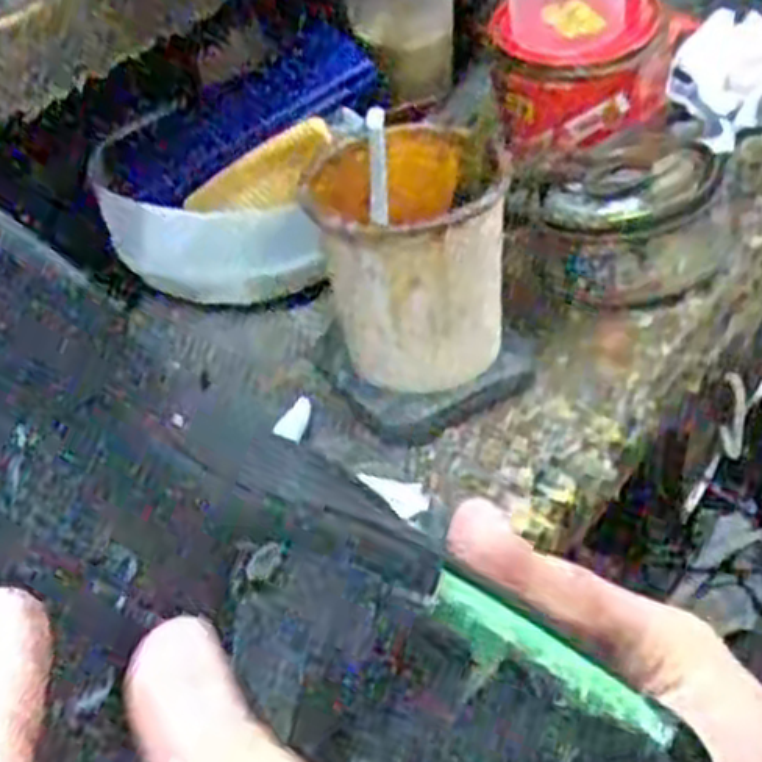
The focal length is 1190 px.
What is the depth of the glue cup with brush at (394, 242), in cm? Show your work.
Edges: (405, 123), (405, 393)
Physical span across the view ~ 12.3 cm
Apparent span = 393 - 123 = 270 px
Depth = focal length * physical span / apparent span = 1190 * 12.3 / 270 = 54.2 cm
